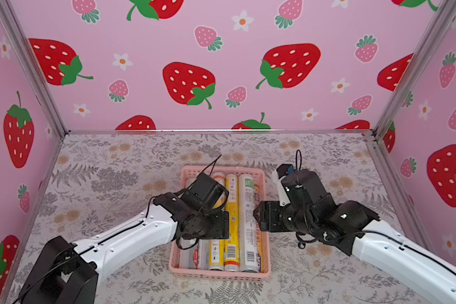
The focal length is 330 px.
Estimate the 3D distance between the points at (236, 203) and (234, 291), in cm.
23.6
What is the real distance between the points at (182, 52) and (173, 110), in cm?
23.2
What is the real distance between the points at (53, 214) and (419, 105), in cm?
119.6
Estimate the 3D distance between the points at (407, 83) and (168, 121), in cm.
81.3
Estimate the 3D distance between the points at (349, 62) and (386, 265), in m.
0.76
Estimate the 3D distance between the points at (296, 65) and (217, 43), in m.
0.27
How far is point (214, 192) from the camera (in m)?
0.69
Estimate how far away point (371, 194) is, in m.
1.06
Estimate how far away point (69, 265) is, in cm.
48.8
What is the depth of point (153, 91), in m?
1.15
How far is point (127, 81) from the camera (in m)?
1.11
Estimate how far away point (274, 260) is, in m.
0.92
